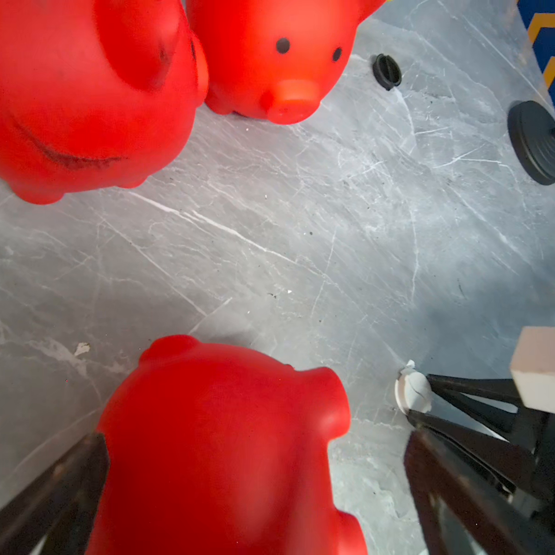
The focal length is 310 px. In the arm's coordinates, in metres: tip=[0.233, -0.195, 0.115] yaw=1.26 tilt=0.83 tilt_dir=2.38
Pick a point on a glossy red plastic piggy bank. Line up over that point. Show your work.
Glossy red plastic piggy bank: pixel (276, 45)
Going straight down, the gripper lands at: (256, 446)
Error right in the image ≈ 0.020 m
Error up in the image ≈ 0.174 m
Image right, in the arm's axes = (cos(yaw), sin(yaw)) = (cos(1.26), sin(1.26)) = (0.306, 0.952)
Image up, in the arm's axes = (-sin(yaw), cos(yaw)) = (-0.952, 0.306)
Move = error right × image right + error up × image up = 0.020 × (0.306, 0.952) + 0.174 × (-0.952, 0.306) = (-0.160, 0.072) m
Goal = tip + move = (0.233, -0.195) + (-0.160, 0.072) = (0.073, -0.123) m
Length of the move = √((-0.160)² + 0.072²) = 0.175 m
Lined up before moving (within 0.02 m)? 0.175 ≥ 0.02, so no
